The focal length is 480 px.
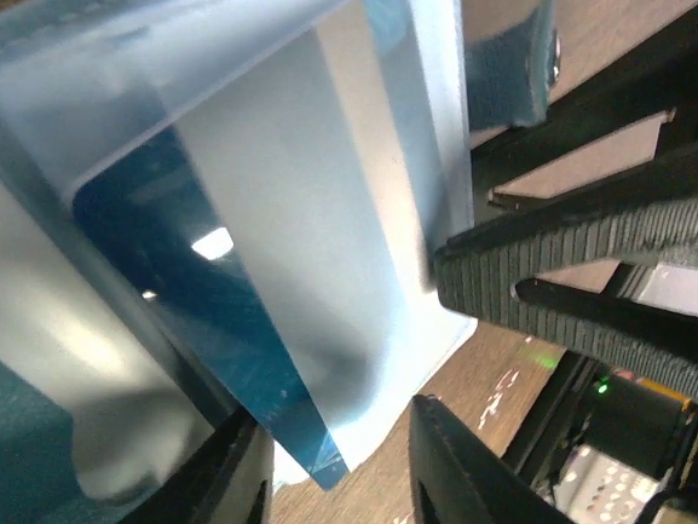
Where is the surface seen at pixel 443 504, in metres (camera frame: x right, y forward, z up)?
(0.015, 0.075, -0.038)

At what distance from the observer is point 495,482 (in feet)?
0.202

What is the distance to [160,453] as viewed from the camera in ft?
0.278

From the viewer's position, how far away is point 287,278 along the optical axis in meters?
0.073

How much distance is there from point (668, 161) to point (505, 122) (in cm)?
3.7

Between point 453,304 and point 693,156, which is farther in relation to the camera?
point 453,304

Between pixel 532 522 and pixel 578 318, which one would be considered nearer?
pixel 532 522

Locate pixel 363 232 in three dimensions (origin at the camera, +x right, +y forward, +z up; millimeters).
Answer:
(2, 81, 5)

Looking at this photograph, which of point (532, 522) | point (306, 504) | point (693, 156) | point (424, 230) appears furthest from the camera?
point (306, 504)

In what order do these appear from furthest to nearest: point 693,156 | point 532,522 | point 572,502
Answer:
point 572,502, point 693,156, point 532,522

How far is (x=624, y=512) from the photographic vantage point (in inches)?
22.79

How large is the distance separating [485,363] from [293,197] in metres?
0.162

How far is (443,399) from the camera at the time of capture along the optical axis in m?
0.181

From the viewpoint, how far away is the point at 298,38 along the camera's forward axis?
0.060 meters

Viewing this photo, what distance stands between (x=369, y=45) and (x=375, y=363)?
0.060 metres

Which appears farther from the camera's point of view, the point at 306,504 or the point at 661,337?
the point at 306,504

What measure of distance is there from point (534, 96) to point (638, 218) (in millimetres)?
36

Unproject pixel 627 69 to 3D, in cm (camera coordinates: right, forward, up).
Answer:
(5.9, 10.1, 4.1)

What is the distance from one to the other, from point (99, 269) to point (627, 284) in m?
0.413

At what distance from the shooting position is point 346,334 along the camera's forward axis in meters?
0.088

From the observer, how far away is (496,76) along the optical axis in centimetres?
9.9

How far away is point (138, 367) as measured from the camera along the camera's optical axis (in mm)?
76
